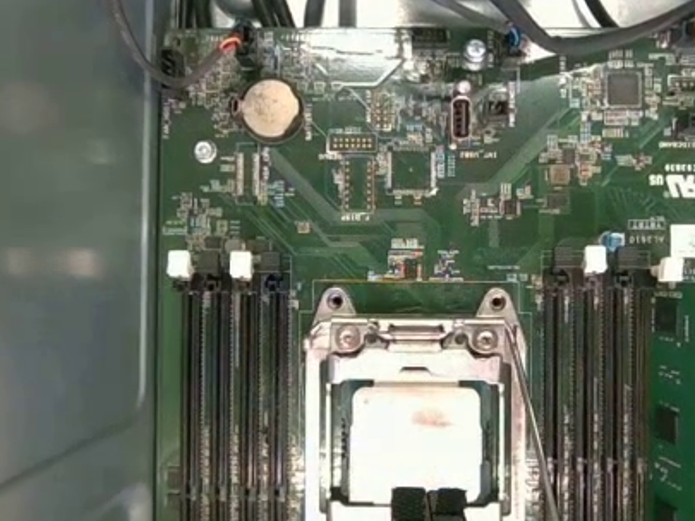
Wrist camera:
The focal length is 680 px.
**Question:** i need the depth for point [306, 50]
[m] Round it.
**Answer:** About 0.24 m from the camera.

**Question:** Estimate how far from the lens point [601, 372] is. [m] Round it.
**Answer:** Point [601, 372] sits about 0.23 m away.

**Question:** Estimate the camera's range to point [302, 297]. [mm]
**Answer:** The camera is 238 mm from point [302, 297].

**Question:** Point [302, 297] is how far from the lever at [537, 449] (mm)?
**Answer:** roughly 96 mm

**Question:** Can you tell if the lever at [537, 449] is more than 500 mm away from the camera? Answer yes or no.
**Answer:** No

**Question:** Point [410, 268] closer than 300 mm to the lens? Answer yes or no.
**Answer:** Yes

